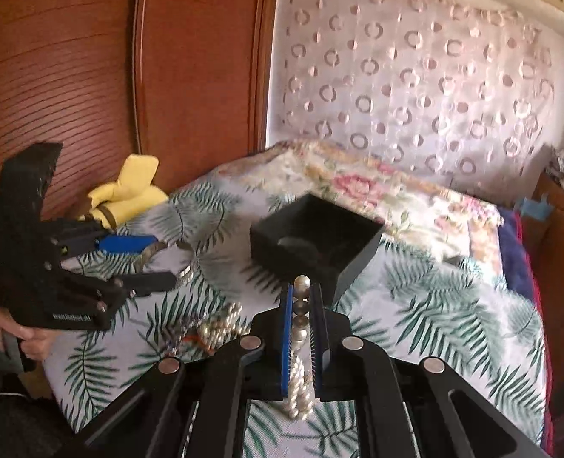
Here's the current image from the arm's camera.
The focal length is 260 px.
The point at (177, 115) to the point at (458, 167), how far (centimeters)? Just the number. 196.3
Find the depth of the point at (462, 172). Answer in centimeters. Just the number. 168.4
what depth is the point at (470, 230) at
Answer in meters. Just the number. 0.938
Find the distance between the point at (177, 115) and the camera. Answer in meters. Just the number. 0.952
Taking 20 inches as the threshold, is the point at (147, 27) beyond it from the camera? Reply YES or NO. YES
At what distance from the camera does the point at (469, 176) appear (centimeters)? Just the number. 165.7
